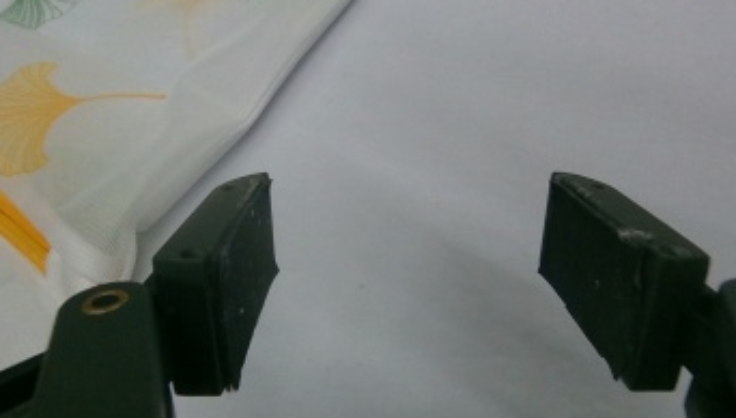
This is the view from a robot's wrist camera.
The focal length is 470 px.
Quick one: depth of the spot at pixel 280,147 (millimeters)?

The depth is 162 mm.

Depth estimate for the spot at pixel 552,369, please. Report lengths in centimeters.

The spot at pixel 552,369 sits about 11.8 cm away.

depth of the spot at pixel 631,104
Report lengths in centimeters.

Roughly 14.5 cm from the viewpoint.

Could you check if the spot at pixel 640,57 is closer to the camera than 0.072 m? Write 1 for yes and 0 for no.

0

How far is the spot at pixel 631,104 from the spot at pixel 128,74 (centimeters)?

It's about 18.7 cm.

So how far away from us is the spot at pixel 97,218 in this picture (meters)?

The camera is 0.159 m from the spot at pixel 97,218.

